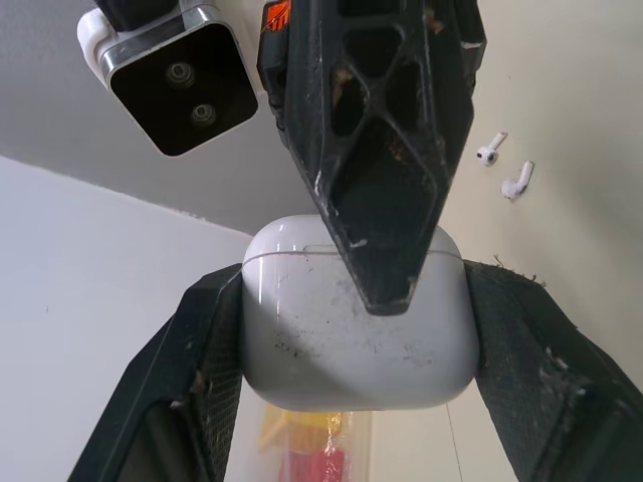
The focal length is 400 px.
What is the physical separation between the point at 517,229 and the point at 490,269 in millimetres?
232

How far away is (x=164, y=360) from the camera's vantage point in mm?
64

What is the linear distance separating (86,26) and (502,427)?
15.6 centimetres

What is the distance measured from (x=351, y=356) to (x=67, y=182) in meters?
0.971

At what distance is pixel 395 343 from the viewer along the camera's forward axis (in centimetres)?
8.2

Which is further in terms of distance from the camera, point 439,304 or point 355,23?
point 439,304

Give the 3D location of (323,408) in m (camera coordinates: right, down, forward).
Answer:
(0.000, 0.036, 0.084)

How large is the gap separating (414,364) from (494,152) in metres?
0.313

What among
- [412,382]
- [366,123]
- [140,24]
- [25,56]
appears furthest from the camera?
[25,56]

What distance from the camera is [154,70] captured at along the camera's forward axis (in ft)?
0.410

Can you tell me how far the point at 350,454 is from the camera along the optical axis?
41.8cm

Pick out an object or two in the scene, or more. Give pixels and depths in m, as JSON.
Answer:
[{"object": "white earbud case", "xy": [358, 320], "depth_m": 0.083}]

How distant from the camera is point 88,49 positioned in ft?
0.400

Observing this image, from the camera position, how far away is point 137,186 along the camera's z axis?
0.883 metres

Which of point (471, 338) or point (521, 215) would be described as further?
point (521, 215)

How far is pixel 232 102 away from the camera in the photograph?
0.479 ft

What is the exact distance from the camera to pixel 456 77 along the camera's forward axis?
62 mm

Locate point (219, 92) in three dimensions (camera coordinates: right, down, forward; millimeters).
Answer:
(-37, -53, 141)
